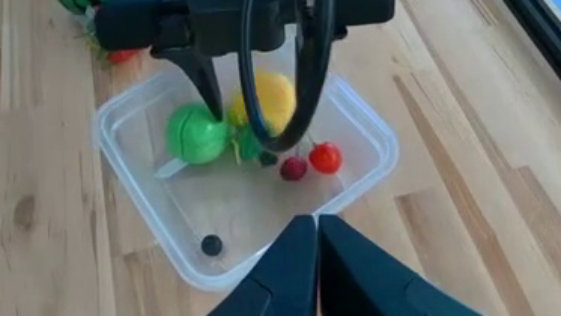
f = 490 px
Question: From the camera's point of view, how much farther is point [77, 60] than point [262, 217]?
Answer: It's 8.6 cm farther away.

